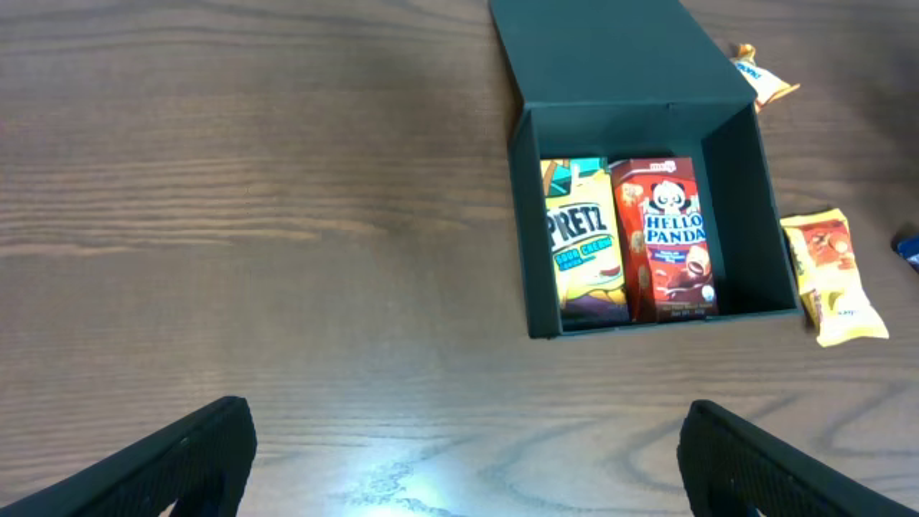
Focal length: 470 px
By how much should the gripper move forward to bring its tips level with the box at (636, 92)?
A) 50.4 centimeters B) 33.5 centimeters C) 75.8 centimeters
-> B) 33.5 centimeters
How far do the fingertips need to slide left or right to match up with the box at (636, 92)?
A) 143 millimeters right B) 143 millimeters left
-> A) 143 millimeters right
